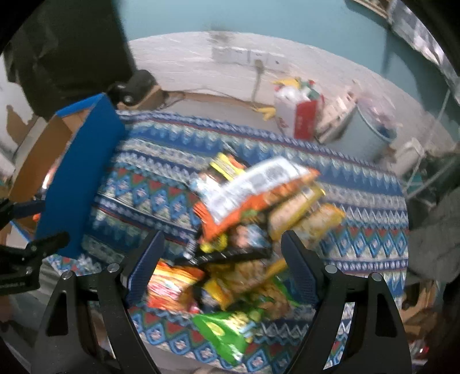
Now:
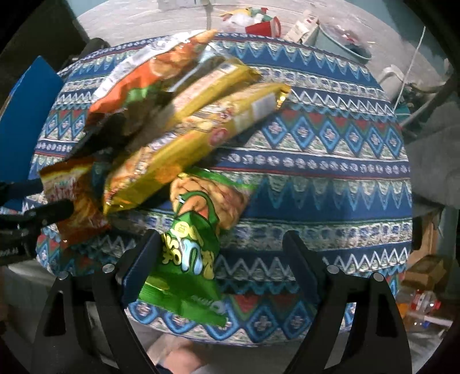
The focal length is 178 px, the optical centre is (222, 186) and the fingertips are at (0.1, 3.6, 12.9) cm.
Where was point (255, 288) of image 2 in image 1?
[280, 341]
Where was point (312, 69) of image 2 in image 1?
[358, 185]
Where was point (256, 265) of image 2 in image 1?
[283, 327]
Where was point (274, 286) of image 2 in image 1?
[293, 341]
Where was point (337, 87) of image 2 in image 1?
[372, 201]
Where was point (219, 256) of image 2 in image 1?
[260, 322]
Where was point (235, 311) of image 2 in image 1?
[266, 354]
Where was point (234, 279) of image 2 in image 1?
[267, 335]
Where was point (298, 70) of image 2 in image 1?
[348, 187]
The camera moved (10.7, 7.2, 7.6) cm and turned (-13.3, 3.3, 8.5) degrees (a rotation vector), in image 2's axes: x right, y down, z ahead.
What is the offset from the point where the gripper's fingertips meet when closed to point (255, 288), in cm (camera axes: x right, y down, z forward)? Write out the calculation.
Same point in image 1: (280, 341)
Lens distortion: too large to triangulate
Depth by eye ≈ 14.1 cm
Right of the camera ≈ 3.0 cm
Down from the camera ≈ 9.4 cm
Offset = (right, down, depth) - fingertips = (3.0, 9.4, 14.1) - (0.1, 3.6, 12.9) = (2.9, 5.8, 1.2) cm
If I closed now, would that point be between the fingertips? no
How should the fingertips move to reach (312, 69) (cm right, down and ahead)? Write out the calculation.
Same point in image 1: (358, 185)
Lens distortion: too large to triangulate
Depth by eye ≈ 19.5 cm
Right of the camera ≈ 13.3 cm
Down from the camera ≈ -17.3 cm
Offset = (right, down, depth) - fingertips = (13.3, -17.3, 19.5) - (0.1, 3.6, 12.9) = (13.2, -20.9, 6.6) cm
If I closed now, would that point be between the fingertips? no
